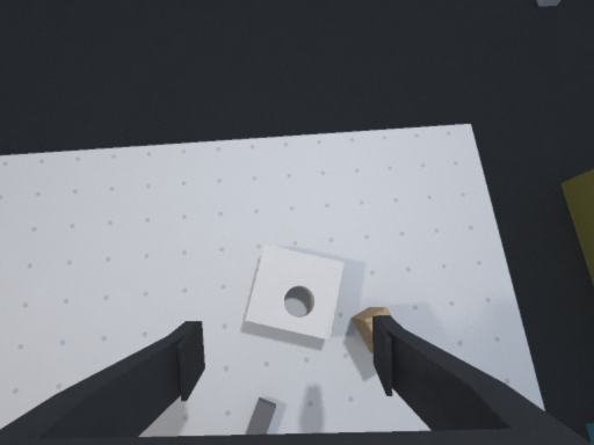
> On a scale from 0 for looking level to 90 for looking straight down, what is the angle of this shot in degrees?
75
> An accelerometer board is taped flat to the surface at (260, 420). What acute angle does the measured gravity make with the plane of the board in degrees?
90
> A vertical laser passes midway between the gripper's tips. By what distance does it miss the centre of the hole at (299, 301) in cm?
2.2
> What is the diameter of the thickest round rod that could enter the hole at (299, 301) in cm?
2.4
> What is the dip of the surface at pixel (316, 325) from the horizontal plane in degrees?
0
